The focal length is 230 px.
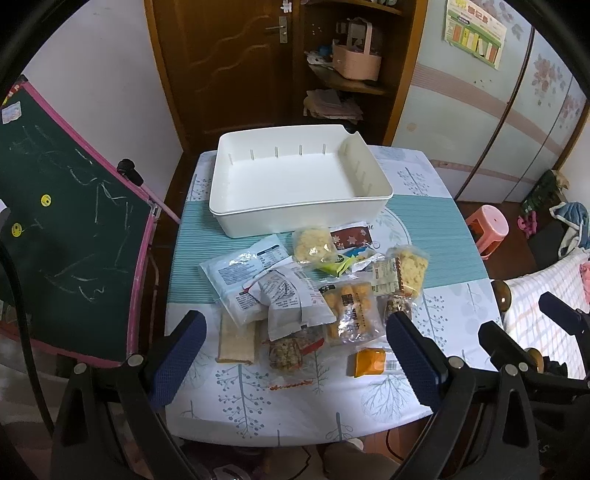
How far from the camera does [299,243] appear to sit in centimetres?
37.0

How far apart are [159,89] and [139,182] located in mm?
1004

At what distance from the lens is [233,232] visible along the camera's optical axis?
39.0cm

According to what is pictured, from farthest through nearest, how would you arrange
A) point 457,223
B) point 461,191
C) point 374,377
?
point 461,191, point 457,223, point 374,377

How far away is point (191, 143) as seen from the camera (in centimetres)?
149.9

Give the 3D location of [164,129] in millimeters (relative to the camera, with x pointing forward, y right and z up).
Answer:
(1163, -848, 797)

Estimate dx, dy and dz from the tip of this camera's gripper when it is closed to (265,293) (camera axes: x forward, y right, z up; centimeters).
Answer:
(16.6, -3.7, -2.2)

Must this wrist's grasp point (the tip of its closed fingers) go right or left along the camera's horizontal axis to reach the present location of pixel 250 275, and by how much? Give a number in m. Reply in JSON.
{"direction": "left", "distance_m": 0.064}

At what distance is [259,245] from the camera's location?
1.194 feet

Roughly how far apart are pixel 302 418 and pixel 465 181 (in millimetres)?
1699

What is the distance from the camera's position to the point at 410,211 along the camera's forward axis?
45.7 centimetres

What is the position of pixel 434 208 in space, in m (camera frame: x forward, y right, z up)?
(0.466, 0.339, 0.103)

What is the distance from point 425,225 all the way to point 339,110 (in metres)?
0.944

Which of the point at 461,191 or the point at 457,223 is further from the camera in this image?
the point at 461,191

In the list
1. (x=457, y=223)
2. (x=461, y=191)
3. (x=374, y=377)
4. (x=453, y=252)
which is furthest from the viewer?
(x=461, y=191)

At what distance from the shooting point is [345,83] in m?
0.780

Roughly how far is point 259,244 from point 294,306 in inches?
5.16

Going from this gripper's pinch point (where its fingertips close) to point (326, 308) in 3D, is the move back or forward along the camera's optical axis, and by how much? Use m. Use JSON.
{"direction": "forward", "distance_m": 0.164}

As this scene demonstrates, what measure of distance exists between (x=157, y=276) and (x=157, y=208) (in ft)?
1.768

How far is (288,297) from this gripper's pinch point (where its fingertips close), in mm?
149

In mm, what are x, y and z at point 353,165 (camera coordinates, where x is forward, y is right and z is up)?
(508, 145, 206)

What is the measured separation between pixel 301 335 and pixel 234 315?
0.103 metres

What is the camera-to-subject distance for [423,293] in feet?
1.188

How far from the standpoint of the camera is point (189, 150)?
1536mm

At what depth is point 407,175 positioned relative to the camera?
1.700ft

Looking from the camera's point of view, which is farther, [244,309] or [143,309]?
[143,309]

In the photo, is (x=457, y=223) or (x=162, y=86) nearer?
(x=457, y=223)
